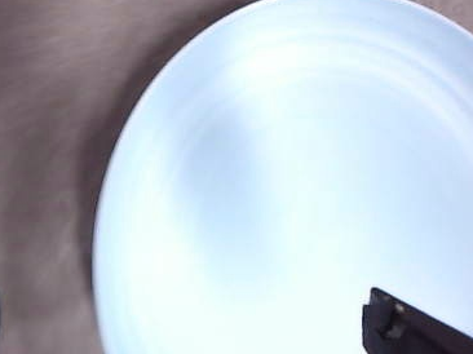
What lateral correction lines the TCP up with the plate located at column 341, row 256, in centimeters? Number only. Positive means right.
6.5
Teleop check — nudging the hand 20 centimetres forward, would it still be short of the plate located at column 341, row 256?
No
